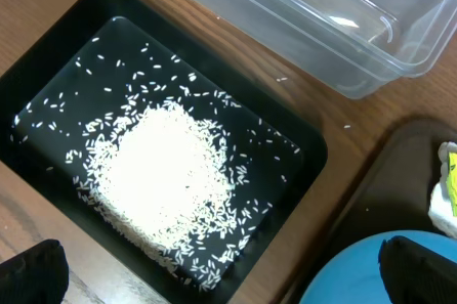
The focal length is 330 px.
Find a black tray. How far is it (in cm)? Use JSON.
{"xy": [109, 15], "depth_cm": 34.1}
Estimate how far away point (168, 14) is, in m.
0.354
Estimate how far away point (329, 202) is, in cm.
31.9
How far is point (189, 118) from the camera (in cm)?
32.8
